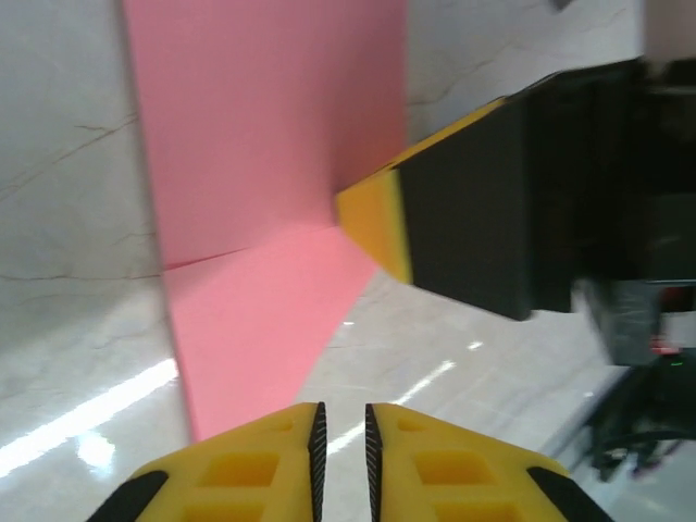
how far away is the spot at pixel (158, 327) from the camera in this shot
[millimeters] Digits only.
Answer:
128
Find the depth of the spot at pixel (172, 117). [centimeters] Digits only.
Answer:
11.9
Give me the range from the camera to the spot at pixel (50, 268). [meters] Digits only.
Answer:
0.110
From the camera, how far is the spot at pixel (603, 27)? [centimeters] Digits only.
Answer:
22.9
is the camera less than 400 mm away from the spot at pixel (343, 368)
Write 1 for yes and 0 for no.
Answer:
1
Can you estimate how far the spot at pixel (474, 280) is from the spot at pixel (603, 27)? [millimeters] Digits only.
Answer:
203
